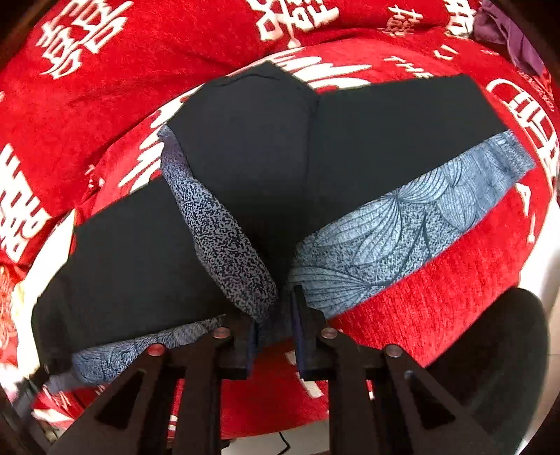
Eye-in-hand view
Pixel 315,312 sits 96 millimetres from the camera.
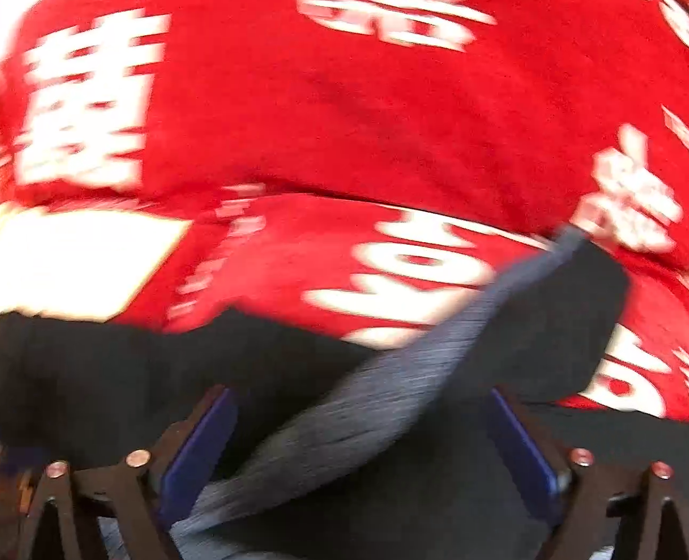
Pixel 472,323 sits 229 millimetres from the camera.
